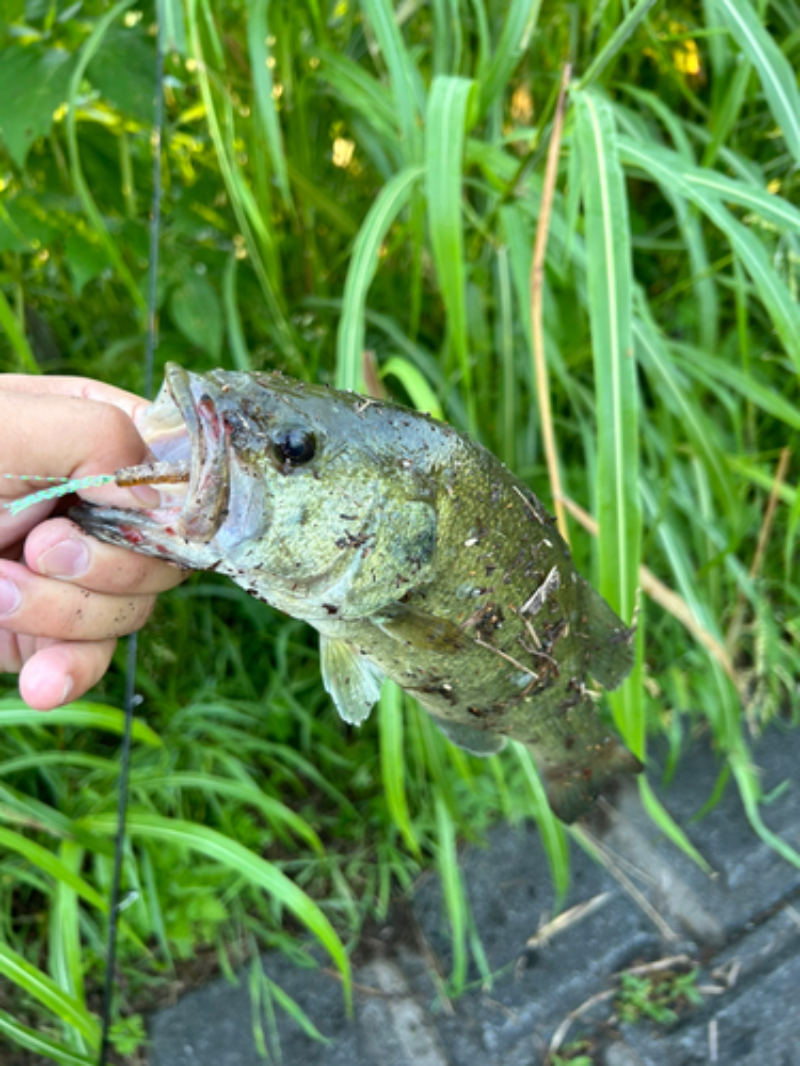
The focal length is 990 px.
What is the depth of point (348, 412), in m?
0.275
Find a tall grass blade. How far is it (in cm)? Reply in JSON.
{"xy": [613, 384], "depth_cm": 34.6}
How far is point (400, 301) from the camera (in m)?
0.536
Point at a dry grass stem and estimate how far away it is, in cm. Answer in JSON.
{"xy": [540, 312], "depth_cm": 39.8}
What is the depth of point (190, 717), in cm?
49.2
